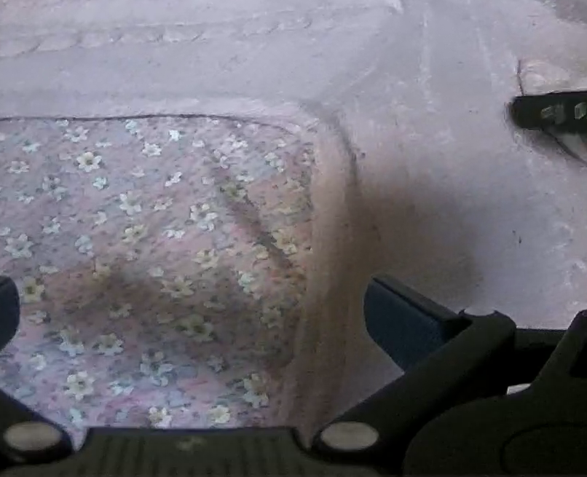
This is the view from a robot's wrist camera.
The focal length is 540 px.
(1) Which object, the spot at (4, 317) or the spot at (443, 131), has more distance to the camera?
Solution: The spot at (443, 131) is the more distant one.
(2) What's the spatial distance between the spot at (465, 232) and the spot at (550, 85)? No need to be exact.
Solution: Roughly 17 cm in a straight line.
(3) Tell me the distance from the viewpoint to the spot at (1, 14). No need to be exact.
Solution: It's 29 cm away.
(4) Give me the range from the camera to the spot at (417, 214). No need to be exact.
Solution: 25 cm from the camera.
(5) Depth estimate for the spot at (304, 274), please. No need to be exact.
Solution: Estimated at 22 cm.
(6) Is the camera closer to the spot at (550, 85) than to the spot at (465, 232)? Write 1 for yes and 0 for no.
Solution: 0
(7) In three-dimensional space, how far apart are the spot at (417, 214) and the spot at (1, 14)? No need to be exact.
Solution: roughly 28 cm
